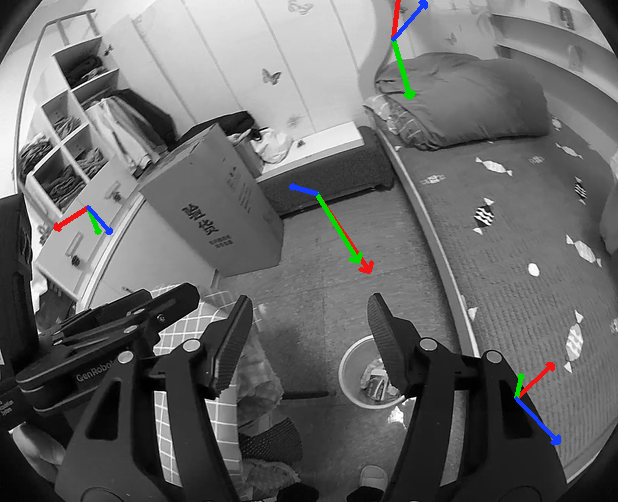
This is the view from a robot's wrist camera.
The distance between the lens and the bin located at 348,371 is 0.70 m.
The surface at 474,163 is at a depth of 0.76 m.
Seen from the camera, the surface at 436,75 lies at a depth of 0.86 m.
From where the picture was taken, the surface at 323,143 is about 1.37 m away.
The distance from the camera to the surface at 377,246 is 1.23 m.
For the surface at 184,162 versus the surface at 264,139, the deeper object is the surface at 264,139.
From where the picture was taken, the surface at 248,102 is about 1.34 m away.
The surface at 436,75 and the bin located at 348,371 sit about 1.37 m from each other.
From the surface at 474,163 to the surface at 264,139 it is 1.16 m.
